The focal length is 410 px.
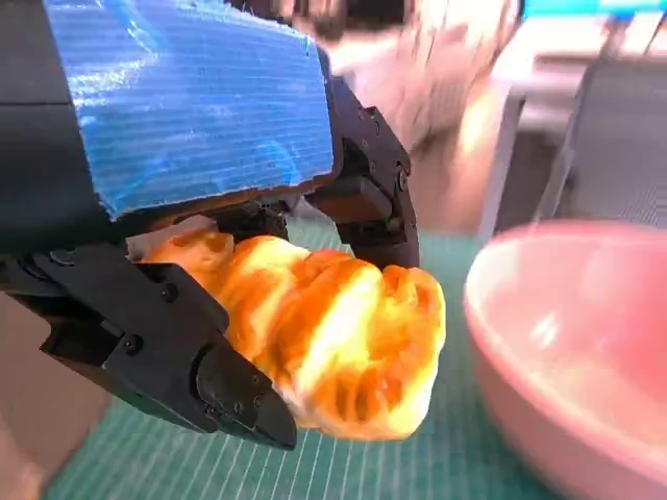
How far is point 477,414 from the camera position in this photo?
0.271 metres

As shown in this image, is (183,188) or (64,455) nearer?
(183,188)

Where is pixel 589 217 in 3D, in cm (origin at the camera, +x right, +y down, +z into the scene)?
(64.7, -8.9, 102.0)

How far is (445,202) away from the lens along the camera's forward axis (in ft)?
5.414

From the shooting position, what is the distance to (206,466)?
0.238 meters

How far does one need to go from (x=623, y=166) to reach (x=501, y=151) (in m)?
0.343

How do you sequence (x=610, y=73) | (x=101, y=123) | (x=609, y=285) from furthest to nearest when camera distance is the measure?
1. (x=610, y=73)
2. (x=609, y=285)
3. (x=101, y=123)

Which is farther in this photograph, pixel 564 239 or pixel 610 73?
pixel 610 73

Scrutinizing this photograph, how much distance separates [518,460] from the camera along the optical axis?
24.4cm

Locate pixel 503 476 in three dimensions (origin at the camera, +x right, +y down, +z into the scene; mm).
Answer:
(100, 131, 236)

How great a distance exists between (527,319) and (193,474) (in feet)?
0.823

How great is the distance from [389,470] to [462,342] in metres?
0.124

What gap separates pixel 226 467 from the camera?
0.238 meters

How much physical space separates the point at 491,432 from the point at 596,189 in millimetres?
927

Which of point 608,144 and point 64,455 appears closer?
point 64,455

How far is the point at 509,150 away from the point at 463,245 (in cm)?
87.9

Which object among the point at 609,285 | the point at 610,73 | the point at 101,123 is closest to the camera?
the point at 101,123

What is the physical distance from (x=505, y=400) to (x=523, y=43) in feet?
3.979

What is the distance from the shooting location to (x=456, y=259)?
42.0 centimetres

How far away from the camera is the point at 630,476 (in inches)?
6.30

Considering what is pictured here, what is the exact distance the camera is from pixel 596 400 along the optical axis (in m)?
0.277

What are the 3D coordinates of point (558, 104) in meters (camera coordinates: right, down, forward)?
(0.581, -0.381, 1.042)

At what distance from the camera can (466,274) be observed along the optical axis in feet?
1.308
